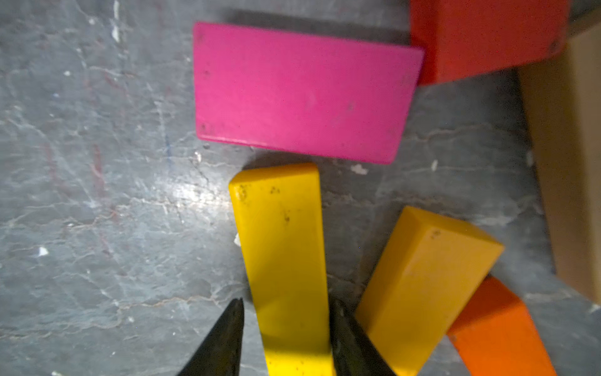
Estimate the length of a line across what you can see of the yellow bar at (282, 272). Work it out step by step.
Real size ≈ 2.9 cm
Opposite edges: (247, 275), (325, 269)
Size in the image = √((325 − 247)² + (275 − 269)²) = 78 px
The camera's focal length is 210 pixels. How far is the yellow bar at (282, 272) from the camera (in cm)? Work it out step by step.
Depth = focal length × real size / size in the image = 210 × 2.9 / 78 = 7.8 cm
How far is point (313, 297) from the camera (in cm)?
8.1
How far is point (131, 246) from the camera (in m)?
0.097
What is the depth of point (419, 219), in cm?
7.3
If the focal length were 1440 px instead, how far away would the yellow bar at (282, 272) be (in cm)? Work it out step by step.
Depth = focal length × real size / size in the image = 1440 × 2.9 / 78 = 53.5 cm
